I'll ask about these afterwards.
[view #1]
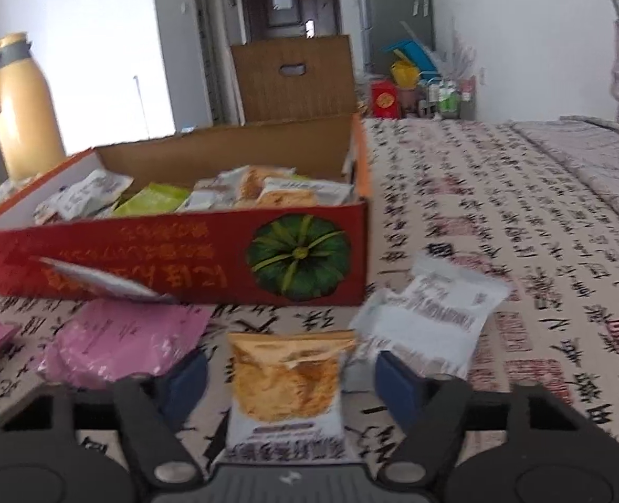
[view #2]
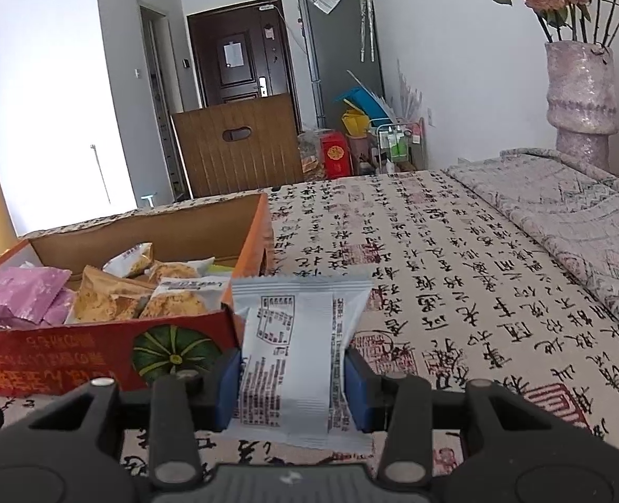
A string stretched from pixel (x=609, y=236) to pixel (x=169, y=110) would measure 4067 mm.
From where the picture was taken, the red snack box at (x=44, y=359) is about 209 mm away.
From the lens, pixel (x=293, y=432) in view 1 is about 144 mm away.
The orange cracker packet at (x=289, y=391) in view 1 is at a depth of 161 mm.
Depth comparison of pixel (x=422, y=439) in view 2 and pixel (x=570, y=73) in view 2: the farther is pixel (x=570, y=73) in view 2.
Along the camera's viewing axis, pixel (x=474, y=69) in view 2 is 1172 mm out.
